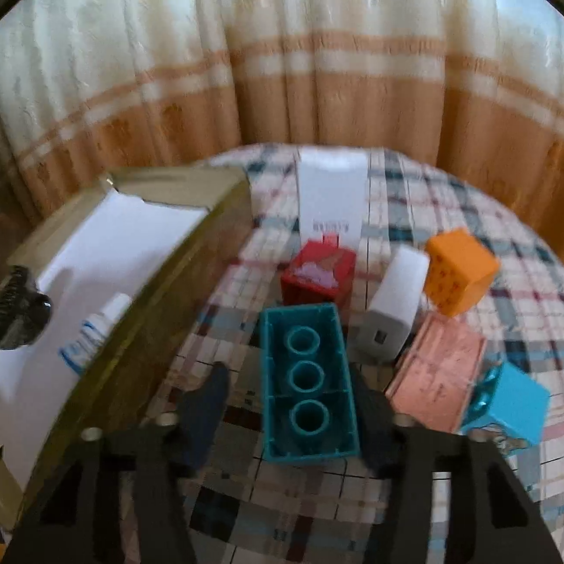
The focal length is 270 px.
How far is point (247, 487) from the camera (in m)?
0.10
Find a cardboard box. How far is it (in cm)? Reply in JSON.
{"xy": [117, 386], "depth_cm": 10.4}
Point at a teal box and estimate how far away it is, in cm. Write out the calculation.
Location: (309, 420)
Edges: (263, 388), (350, 380)
Apparent size = √((350 − 263)² + (388 − 380)²) = 87 px
Real size ≈ 3.2 cm
Depth = focal length × real size ÷ apparent size = 270 × 3.2 ÷ 87 = 9.9 cm
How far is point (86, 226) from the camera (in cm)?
22.7
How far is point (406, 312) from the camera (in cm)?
11.1
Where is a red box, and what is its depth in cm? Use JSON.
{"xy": [319, 275], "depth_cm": 13.9}
